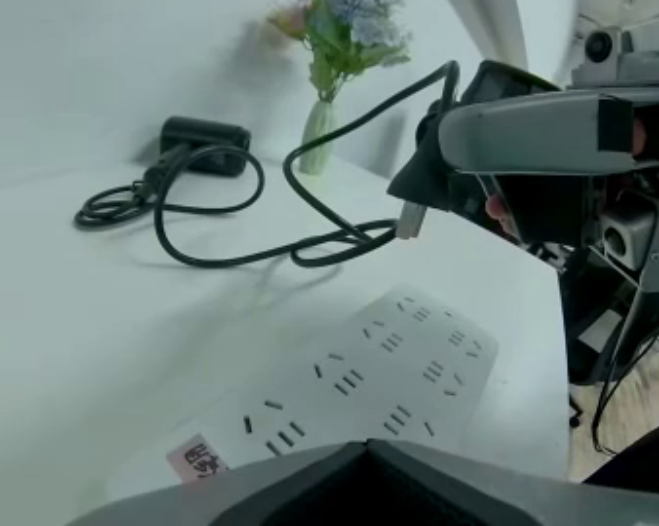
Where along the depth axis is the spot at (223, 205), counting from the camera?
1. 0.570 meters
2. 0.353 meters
2
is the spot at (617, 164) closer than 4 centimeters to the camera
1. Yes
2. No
2
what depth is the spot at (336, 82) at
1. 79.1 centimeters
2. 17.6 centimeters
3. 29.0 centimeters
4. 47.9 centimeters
4
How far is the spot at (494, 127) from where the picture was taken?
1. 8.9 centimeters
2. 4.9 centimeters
1
